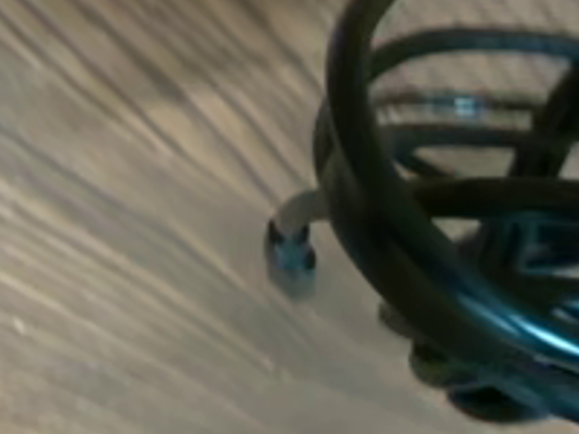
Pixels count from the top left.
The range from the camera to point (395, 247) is 126 mm.
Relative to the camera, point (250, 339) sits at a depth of 325 mm.
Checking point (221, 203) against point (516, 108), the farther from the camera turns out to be point (516, 108).
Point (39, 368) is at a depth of 269 mm.
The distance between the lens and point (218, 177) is 276 mm.
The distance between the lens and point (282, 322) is 332 mm.
